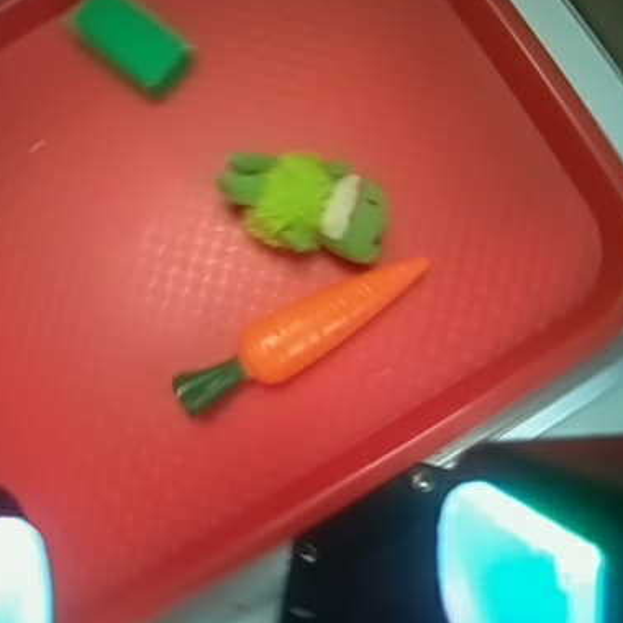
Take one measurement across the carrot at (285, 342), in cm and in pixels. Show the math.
Actual span: about 12.7 cm
Edges: (181, 406), (425, 259)
Apparent span = sqrt((425 - 181)^2 + (406 - 259)^2) = 285 px
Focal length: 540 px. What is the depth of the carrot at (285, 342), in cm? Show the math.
Depth = focal length * actual span / apparent span = 540 * 12.7 / 285 = 24.1 cm
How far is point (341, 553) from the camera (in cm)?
23.5
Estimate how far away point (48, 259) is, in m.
0.26
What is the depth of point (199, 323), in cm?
25.8
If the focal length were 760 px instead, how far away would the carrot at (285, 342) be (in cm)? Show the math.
Depth = focal length * actual span / apparent span = 760 * 12.7 / 285 = 33.9 cm
